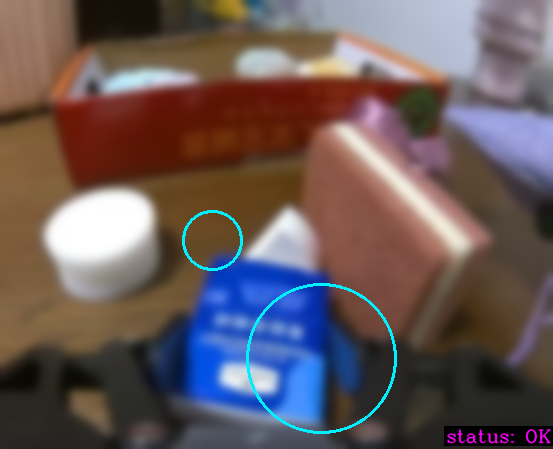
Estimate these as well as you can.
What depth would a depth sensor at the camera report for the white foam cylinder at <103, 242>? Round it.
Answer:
16 cm
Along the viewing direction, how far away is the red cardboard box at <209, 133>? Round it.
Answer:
26 cm
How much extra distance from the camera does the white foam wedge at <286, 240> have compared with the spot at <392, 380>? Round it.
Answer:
10 cm
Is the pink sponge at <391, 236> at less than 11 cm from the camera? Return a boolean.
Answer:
false
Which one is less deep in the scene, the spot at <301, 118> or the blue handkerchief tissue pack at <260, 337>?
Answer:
the blue handkerchief tissue pack at <260, 337>
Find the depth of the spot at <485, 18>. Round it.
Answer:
50 cm
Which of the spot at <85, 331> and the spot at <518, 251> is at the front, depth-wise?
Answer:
the spot at <85, 331>
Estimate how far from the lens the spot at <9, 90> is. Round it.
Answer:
34 cm
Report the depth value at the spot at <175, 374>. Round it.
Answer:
11 cm
